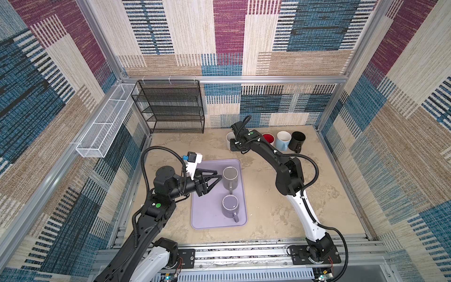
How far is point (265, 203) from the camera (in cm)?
90.5
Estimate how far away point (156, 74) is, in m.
0.954
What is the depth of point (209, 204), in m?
0.894
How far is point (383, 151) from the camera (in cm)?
75.8
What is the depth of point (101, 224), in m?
0.798
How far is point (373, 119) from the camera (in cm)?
80.7
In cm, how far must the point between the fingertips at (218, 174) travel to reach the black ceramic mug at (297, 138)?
60.1
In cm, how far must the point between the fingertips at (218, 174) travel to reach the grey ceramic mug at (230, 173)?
21.4
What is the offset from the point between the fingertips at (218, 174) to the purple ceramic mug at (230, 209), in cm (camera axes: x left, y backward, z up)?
-4.5, -12.0, -17.5
